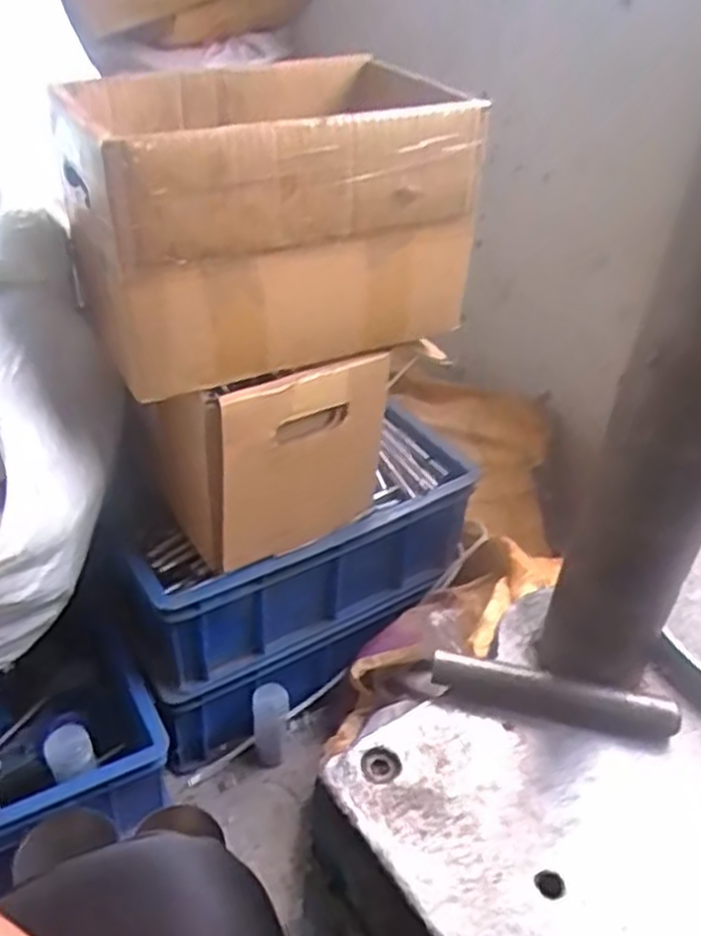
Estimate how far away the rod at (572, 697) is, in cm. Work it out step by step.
Opposite edges: (431, 669), (680, 727)
Real size ≈ 15.1 cm
Size in the image = √((680 - 431)² + (727 - 669)²) = 256 px
Focal length ≈ 780 px
Distance from the camera = focal length × real size / size in the image = 780 × 15.1 / 256 = 46.0 cm
